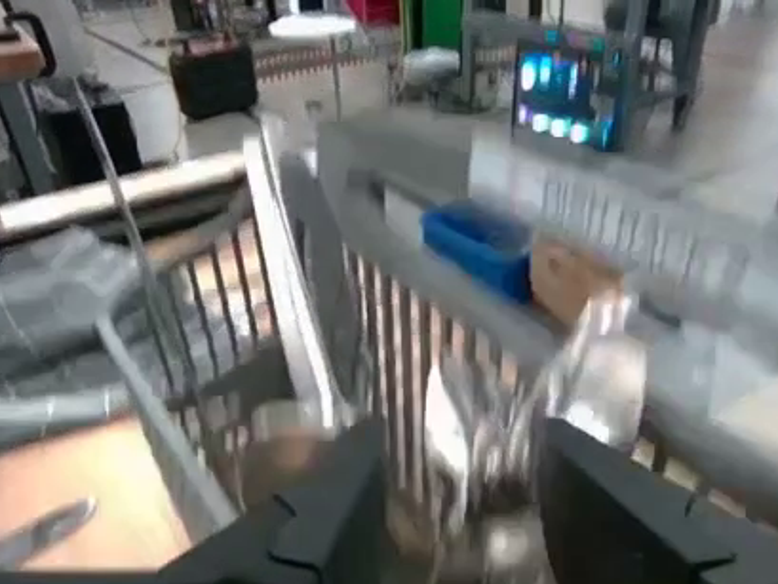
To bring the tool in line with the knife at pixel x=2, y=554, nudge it left.
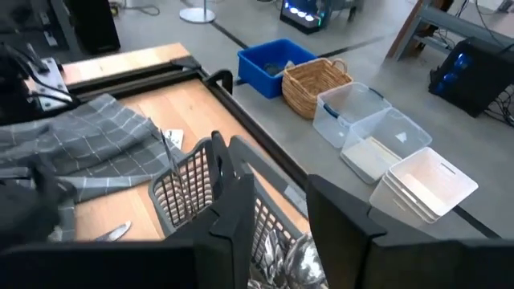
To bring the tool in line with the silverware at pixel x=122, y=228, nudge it left.
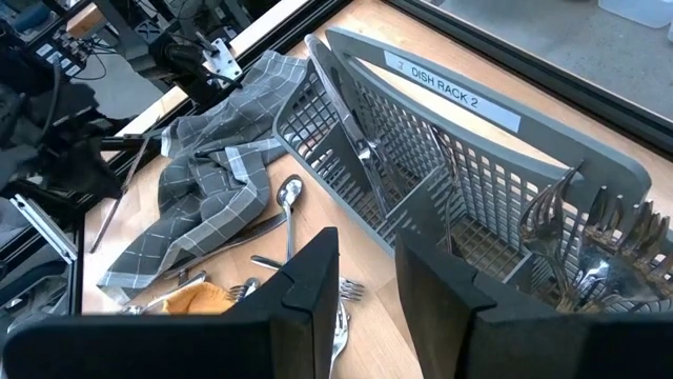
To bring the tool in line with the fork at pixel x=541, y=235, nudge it right.
